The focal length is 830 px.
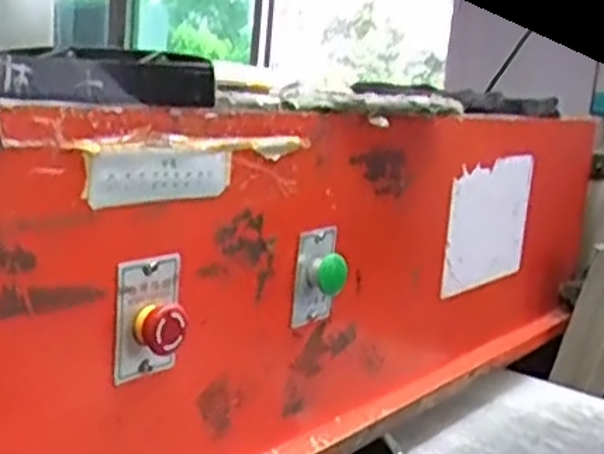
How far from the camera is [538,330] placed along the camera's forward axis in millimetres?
1244

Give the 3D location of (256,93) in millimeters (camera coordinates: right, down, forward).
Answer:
(-37, -110, 685)

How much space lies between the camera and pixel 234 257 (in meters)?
0.67

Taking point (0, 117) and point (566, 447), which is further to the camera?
point (566, 447)

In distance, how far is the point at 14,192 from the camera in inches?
19.97

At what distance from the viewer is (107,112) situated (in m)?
0.54

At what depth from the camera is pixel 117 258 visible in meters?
0.58

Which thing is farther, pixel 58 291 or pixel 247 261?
pixel 247 261

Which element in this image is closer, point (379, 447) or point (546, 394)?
point (379, 447)

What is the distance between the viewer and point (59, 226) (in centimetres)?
54.1

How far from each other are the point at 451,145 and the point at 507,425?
38.1cm

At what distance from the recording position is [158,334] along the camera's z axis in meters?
0.59

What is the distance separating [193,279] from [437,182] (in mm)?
387

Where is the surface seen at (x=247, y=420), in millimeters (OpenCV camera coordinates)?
(-49, 173, 742)

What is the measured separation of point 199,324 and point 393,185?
27.2 centimetres

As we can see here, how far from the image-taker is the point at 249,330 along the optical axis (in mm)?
715

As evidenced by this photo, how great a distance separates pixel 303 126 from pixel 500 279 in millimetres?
550

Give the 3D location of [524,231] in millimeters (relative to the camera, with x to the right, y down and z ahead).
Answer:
(308, 7, 1147)

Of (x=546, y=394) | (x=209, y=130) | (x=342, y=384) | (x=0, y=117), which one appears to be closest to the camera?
(x=0, y=117)

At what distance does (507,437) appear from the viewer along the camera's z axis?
1.01 m

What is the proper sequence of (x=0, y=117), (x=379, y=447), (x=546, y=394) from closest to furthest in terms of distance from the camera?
(x=0, y=117) → (x=379, y=447) → (x=546, y=394)

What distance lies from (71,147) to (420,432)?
60.7cm

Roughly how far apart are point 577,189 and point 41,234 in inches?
36.15
